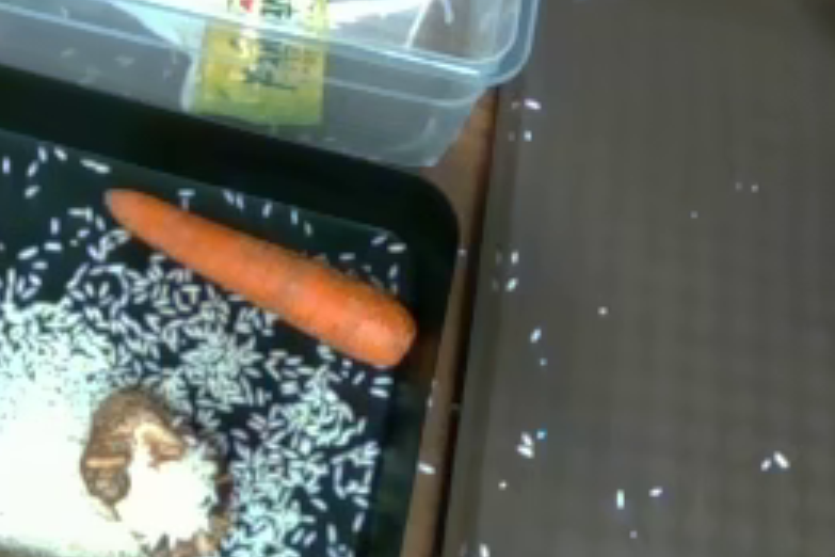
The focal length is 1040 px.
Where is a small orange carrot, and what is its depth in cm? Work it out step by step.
Pixel: (327, 305)
Edges: (106, 194), (406, 345)
Size in pixels = √((406 − 106)² + (345 − 194)²) = 336 px
Physical size ≈ 13.6 cm
Distance = focal length × physical size ÷ size in pixels = 1040 × 13.6 ÷ 336 = 42.1 cm
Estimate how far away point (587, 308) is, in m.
0.45
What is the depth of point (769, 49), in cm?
52.4
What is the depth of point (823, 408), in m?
0.44
